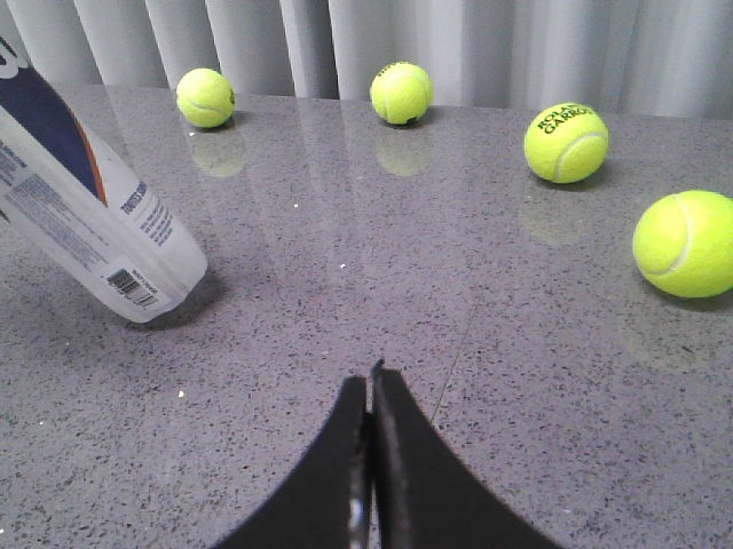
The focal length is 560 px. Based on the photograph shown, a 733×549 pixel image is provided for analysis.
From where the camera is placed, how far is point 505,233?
424mm

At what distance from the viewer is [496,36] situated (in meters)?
0.616

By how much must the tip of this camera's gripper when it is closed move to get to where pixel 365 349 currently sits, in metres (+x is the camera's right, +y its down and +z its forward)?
(-0.004, 0.020, 0.220)

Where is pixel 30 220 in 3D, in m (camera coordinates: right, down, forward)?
(-0.187, -0.023, 0.311)

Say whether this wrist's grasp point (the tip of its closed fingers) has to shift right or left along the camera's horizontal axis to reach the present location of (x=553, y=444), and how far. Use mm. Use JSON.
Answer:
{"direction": "right", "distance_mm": 87}

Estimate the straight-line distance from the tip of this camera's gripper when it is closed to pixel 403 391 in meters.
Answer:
0.016

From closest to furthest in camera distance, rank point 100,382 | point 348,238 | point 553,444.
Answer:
point 553,444 < point 100,382 < point 348,238

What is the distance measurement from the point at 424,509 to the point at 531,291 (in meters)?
0.314

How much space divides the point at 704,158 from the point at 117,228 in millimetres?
470

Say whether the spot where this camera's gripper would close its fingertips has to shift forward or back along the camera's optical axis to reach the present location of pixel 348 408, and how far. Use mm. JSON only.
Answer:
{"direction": "back", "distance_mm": 20}

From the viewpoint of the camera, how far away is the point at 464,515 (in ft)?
0.220

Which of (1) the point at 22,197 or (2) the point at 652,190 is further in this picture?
(2) the point at 652,190

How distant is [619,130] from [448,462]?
21.69 inches

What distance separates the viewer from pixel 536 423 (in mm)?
281

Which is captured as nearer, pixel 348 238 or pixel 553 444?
pixel 553 444

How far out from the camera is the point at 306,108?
70.4 cm

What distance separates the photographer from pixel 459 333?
0.340m

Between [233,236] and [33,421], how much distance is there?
0.654 feet

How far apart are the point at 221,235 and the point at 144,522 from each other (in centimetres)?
25.3

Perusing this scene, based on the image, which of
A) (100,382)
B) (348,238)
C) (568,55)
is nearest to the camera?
(100,382)

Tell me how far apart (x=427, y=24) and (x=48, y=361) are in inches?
19.81

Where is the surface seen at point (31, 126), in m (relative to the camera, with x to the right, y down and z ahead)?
(-0.173, -0.069, 0.288)

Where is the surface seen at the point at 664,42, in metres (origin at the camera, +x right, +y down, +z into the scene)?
(0.286, -0.214, 0.552)

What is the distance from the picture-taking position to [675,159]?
49.2 centimetres

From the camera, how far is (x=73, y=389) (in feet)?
1.105

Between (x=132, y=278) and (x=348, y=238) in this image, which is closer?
(x=132, y=278)

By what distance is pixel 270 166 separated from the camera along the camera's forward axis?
572mm
